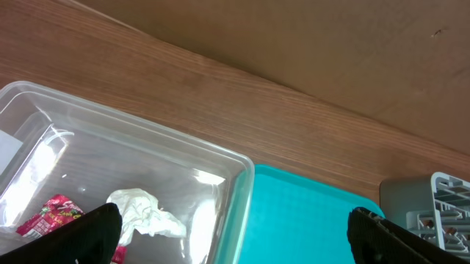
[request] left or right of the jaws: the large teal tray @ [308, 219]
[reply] Right, judging by the image.
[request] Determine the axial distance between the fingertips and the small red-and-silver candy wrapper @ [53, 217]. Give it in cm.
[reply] Approx. 15.1 cm.
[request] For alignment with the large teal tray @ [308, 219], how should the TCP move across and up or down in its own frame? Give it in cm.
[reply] To line the gripper up with the large teal tray @ [308, 219] in its own frame, it should move 13.0 cm to the right and 25.3 cm down.
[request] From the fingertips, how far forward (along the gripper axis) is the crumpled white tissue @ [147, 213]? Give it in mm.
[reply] Roughly 167 mm.
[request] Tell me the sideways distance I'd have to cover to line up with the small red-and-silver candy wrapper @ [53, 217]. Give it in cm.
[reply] Just about 23.1 cm to the left.
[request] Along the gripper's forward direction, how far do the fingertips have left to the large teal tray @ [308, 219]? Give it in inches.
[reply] Something like 9.5 in.
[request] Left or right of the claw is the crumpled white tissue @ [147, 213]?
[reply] Going by the photo, left.
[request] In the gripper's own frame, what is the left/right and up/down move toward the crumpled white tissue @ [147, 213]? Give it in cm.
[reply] It's 11.8 cm to the left and 16.4 cm down.
